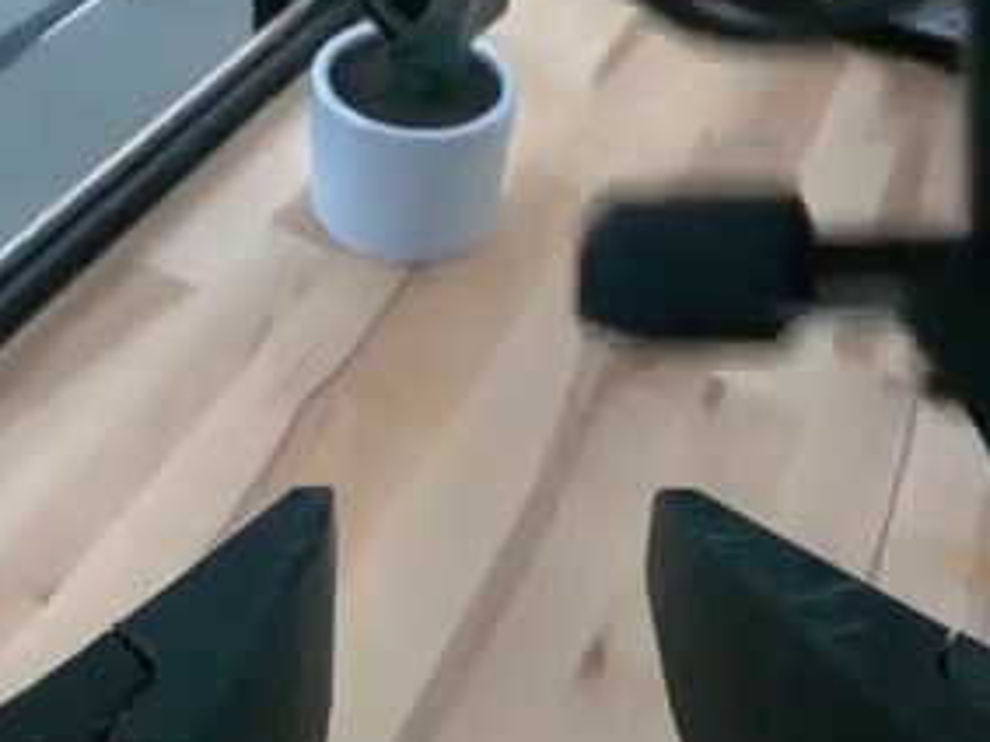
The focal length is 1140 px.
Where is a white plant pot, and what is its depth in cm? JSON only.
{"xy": [404, 183], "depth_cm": 50.5}
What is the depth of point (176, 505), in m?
0.43
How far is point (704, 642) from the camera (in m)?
0.09
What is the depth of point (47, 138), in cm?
206.5
